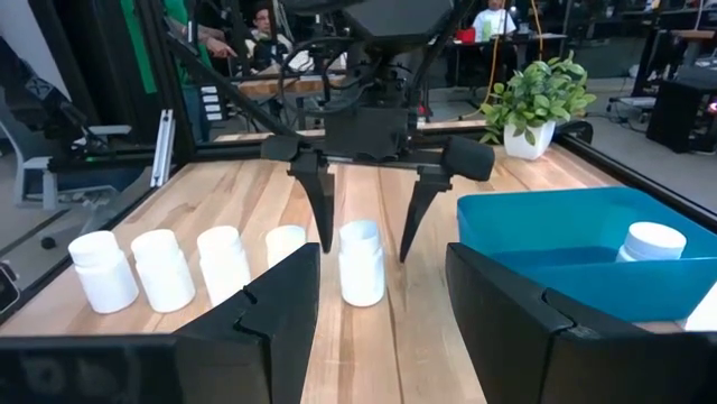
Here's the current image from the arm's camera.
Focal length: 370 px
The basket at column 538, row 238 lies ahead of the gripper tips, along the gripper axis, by 0.259 m.
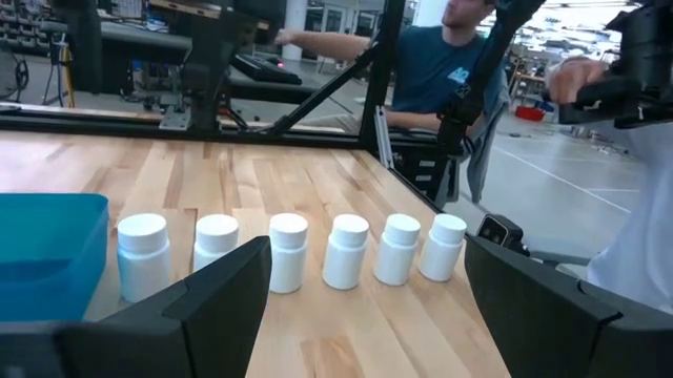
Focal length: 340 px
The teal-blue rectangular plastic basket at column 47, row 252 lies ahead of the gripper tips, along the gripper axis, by 0.186 m.
